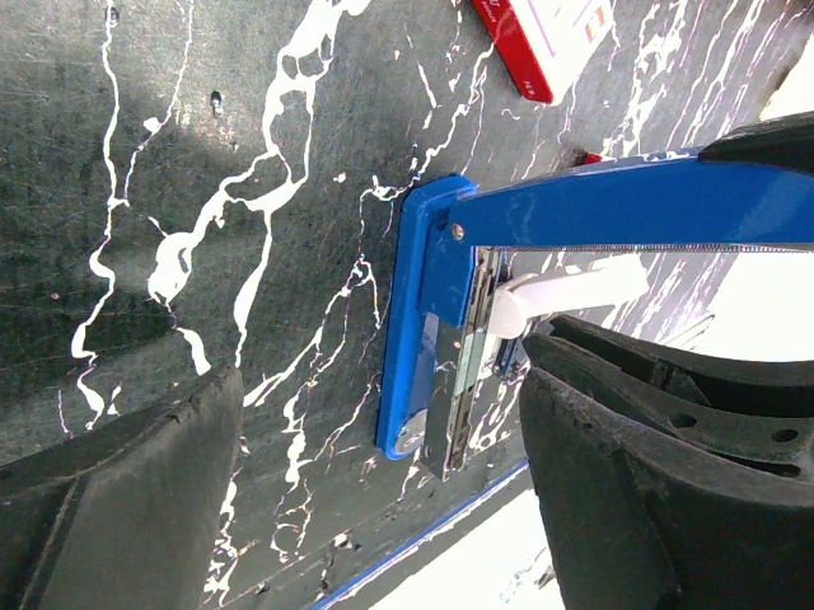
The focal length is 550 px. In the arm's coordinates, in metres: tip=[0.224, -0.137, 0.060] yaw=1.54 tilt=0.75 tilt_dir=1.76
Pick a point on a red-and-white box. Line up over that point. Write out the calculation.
Red-and-white box: pixel (550, 32)
Where the gripper would land: (276, 290)
Gap right in the image ≈ 0.105 m
Gap up in the image ≈ 0.062 m
Image right, in the arm's axes = (cos(yaw), sin(yaw)) = (cos(1.54), sin(1.54)) = (0.031, 1.000)
Image up, in the arm's axes = (-sin(yaw), cos(yaw)) = (-1.000, 0.031)
Move = gap right * image right + gap up * image up = 0.105 * (0.031, 1.000) + 0.062 * (-1.000, 0.031) = (-0.059, 0.107) m
Target = tip + move = (0.224, -0.137) + (-0.059, 0.107) = (0.165, -0.030) m
Length of the move = sqrt((-0.059)^2 + 0.107^2) = 0.122 m
Lined up to begin with (within 0.02 m)? 0.122 >= 0.02, so no
